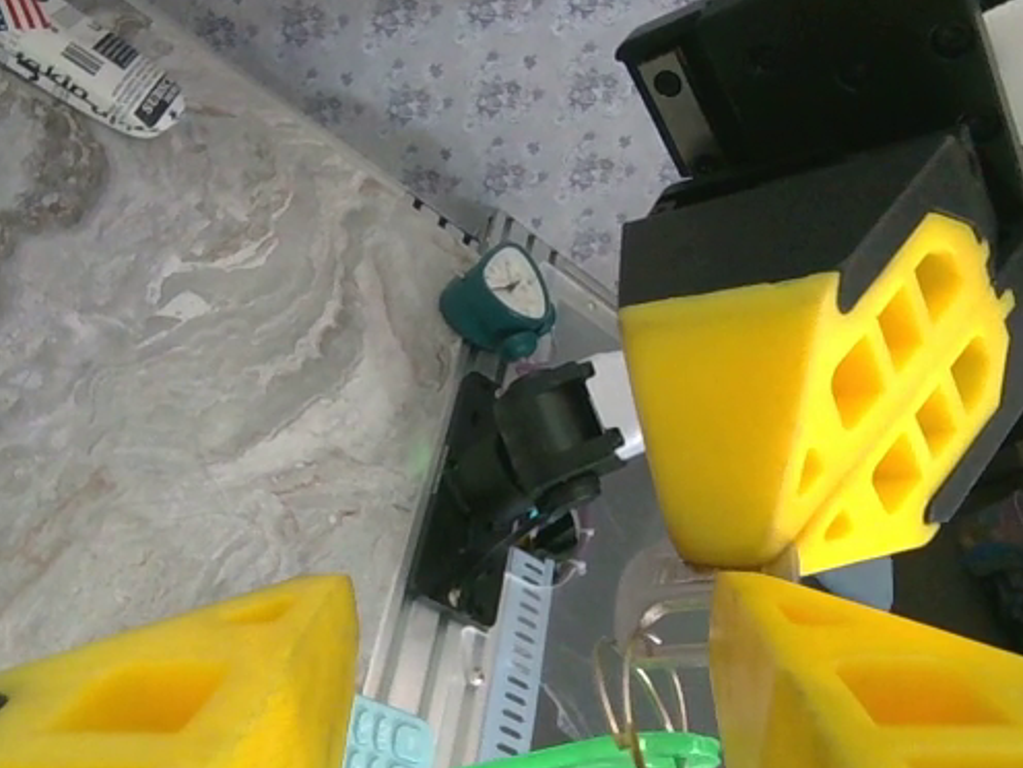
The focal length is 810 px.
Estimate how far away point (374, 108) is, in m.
0.77
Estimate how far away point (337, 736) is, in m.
0.09
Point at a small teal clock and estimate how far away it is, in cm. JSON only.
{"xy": [500, 310], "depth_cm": 66.9}
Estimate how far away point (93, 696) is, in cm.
6.6
